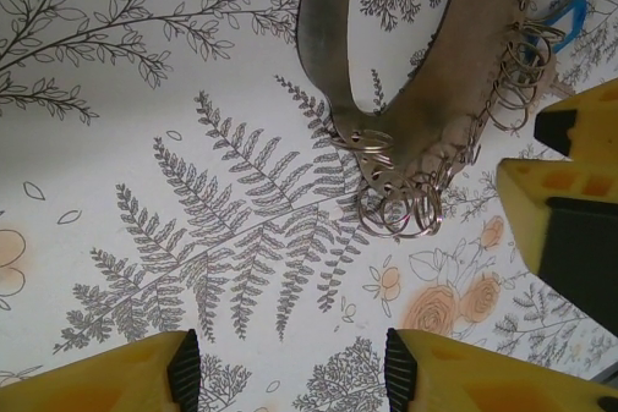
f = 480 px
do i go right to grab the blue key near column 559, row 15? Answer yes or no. Yes
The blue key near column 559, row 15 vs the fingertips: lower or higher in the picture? Higher
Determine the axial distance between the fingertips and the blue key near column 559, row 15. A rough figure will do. Roughly 18 cm
